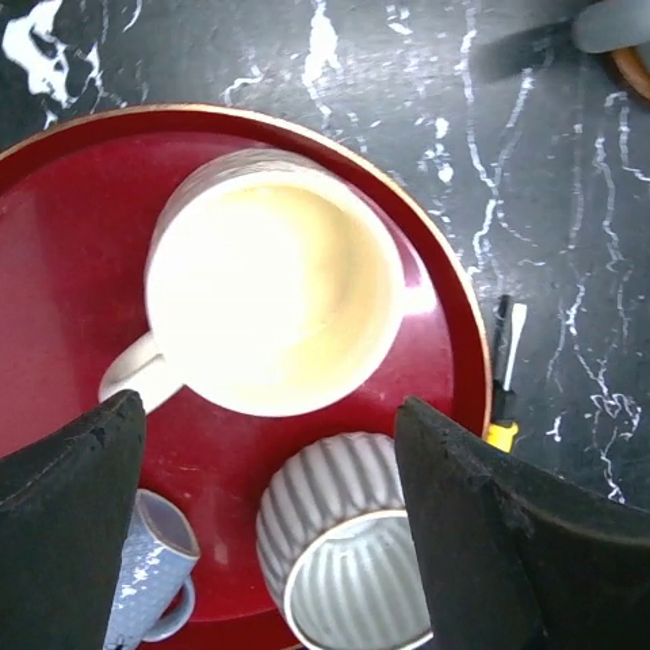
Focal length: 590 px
<question>If a tool must reach the ribbed cup near (328, 569) from the side facing the small pale grey cup near (161, 547), is that right or left, from the camera's view?</question>
<answer>left</answer>
<question>Which side should I shove the small pale grey cup near (161, 547) from, left or right, so it slides out of the frame across the more distant side edge?</question>
<answer>left</answer>
